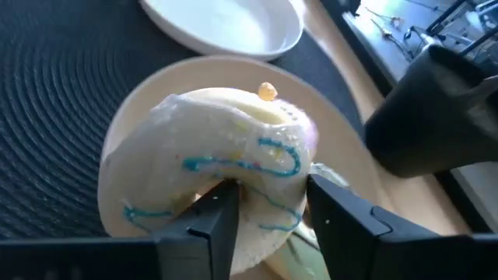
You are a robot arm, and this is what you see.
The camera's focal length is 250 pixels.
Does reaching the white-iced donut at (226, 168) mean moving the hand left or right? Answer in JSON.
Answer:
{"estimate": "left"}
